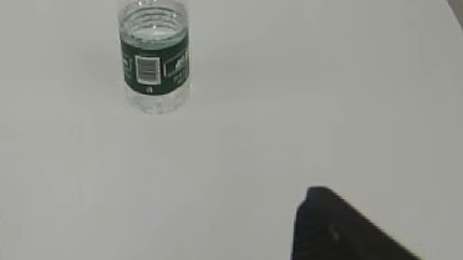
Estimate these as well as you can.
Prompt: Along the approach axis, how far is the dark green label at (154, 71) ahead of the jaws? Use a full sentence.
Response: Measured along the approach axis, the fingertips are short of the dark green label at (154, 71) by 37.5 centimeters.

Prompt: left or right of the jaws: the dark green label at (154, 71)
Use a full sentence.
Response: To bring the tool in line with the dark green label at (154, 71), nudge it right.

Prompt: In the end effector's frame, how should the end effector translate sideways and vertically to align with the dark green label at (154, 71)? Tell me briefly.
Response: Move the gripper 2.0 centimeters right and 13.4 centimeters down.

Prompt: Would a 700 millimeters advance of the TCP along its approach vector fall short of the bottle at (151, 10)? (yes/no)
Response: no

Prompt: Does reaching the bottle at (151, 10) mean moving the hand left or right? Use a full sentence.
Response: In this image, the bottle at (151, 10) sits on the gripper's right.

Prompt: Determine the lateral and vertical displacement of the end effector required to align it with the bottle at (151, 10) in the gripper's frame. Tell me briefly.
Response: You'd move 1.7 centimeters right and 7.5 centimeters down.

